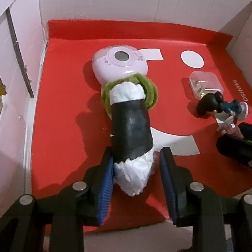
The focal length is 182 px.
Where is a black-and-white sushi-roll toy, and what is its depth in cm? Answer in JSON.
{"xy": [132, 129], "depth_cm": 10.8}
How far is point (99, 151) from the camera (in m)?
0.13
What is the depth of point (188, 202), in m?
0.07
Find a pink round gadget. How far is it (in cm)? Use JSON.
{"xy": [119, 64], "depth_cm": 15.6}
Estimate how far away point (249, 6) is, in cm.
19.6
